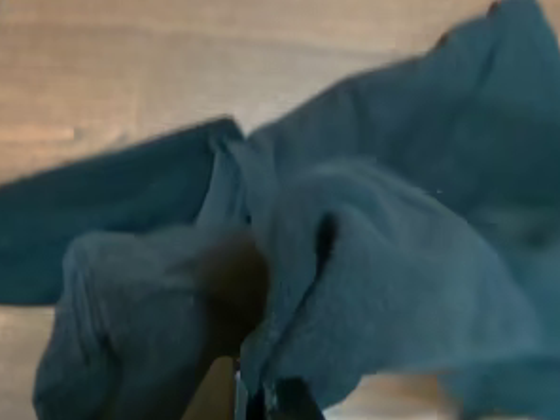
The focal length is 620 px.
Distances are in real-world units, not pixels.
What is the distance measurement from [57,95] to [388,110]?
0.858 feet

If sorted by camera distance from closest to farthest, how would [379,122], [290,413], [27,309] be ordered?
[290,413]
[27,309]
[379,122]

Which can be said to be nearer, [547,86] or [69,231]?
[69,231]

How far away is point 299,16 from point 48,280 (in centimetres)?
29.2

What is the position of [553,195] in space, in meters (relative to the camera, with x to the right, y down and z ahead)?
(0.222, -0.012, 0.506)

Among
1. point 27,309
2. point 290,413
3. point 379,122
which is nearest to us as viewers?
point 290,413

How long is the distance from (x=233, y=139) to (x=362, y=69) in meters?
0.129

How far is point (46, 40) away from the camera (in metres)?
0.475

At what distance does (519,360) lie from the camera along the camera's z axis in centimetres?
45.8

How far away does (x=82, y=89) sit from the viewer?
472 mm

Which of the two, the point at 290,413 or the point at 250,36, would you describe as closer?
the point at 290,413

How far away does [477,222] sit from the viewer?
478 mm

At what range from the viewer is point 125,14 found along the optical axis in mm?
490

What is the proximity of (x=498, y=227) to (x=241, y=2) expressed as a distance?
27.6cm

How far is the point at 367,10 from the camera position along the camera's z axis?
1.722 feet

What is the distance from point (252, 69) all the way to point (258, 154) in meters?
0.078

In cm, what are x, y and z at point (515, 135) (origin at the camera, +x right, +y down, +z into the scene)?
(19.5, -6.2, 51.2)

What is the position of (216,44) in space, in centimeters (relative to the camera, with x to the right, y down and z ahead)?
(-5.2, -13.6, 49.8)

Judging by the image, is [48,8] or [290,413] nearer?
[290,413]

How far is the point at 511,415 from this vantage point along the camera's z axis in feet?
1.551

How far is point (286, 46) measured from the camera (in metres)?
0.507

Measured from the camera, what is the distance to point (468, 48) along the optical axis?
0.519 m

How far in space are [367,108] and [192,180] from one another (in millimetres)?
151
